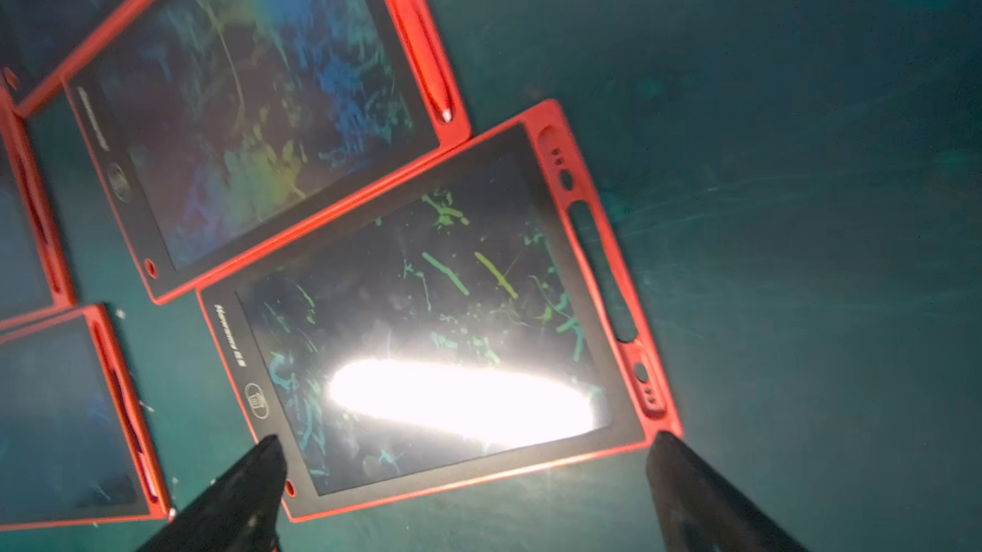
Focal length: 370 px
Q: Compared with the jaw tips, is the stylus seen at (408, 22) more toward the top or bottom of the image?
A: top
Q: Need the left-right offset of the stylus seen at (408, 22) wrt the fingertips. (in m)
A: left by 0.025
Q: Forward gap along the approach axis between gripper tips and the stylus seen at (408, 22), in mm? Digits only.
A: 132
